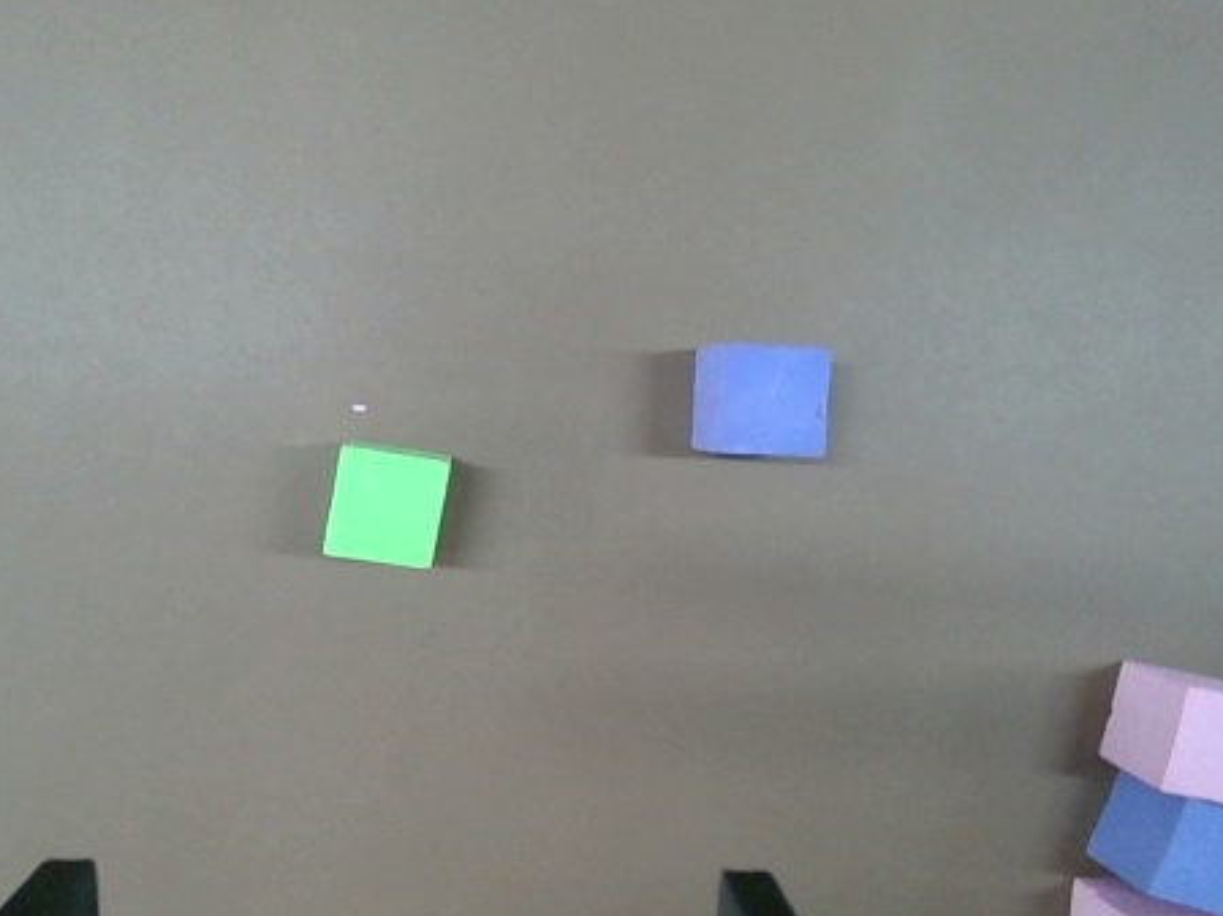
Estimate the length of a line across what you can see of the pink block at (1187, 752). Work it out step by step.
Actual size ≈ 6.7 cm
Endpoints: (1177, 795), (1207, 679)
Apparent size = sqrt((1207 - 1177)^2 + (795 - 679)^2) = 120 px
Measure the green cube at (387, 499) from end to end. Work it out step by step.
Actual size ≈ 6.2 cm
Endpoints: (377, 561), (396, 448)
Apparent size = sqrt((396 - 377)^2 + (561 - 448)^2) = 115 px
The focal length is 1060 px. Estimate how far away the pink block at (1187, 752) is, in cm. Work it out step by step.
Distance from the camera = focal length * actual size / apparent size = 1060 * 6.7 / 120 = 59.2 cm
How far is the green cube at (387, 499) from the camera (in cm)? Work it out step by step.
Distance from the camera = focal length * actual size / apparent size = 1060 * 6.2 / 115 = 57.1 cm
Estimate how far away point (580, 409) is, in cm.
62.4
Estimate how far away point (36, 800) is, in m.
0.646
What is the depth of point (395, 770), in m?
0.647
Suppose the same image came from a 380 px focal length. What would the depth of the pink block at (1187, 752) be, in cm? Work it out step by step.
Distance from the camera = focal length * actual size / apparent size = 380 * 6.7 / 120 = 21.2 cm
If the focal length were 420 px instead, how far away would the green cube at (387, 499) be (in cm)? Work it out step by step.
Distance from the camera = focal length * actual size / apparent size = 420 * 6.2 / 115 = 22.6 cm
